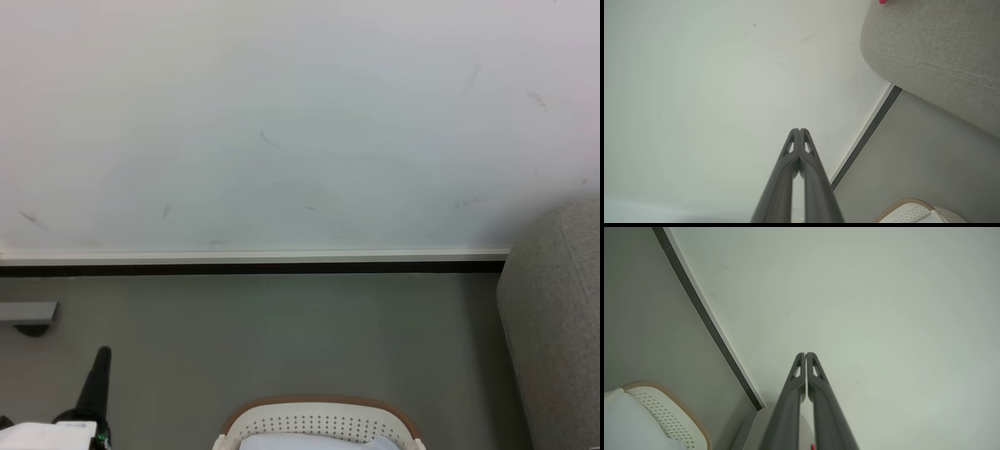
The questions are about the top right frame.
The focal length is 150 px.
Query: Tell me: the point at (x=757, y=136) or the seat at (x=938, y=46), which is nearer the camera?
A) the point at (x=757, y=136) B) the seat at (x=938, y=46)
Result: B
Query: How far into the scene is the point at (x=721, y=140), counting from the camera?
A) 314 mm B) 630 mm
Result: B
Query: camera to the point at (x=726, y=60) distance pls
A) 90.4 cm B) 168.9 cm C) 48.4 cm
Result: C
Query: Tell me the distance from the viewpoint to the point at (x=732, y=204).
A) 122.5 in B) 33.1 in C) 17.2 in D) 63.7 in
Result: B
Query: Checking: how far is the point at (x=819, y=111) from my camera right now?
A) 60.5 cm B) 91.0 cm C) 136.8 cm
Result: A
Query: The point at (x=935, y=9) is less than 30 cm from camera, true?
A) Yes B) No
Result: A
